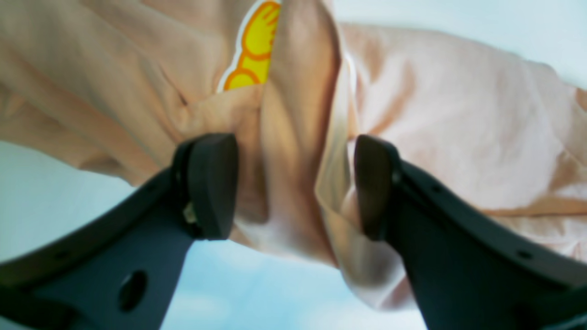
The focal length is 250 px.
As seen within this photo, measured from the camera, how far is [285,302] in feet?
0.58

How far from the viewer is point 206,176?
0.259ft

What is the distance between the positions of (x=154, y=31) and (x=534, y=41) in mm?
259

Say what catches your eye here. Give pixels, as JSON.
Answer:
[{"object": "T-shirt", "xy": [458, 114]}]

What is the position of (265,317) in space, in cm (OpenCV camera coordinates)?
(-2.0, 10.8, 17.7)

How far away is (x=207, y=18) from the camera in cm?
16.7

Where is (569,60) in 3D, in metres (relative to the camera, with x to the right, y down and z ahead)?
(0.195, -0.075, 0.174)

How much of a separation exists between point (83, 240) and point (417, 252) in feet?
0.29

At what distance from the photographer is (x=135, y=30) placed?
0.16 metres

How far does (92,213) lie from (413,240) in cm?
19.2

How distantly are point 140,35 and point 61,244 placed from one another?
0.15 meters

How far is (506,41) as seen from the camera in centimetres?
17.5

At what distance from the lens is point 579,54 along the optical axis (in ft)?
0.57

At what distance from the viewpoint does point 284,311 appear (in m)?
0.18

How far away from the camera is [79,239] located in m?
0.06
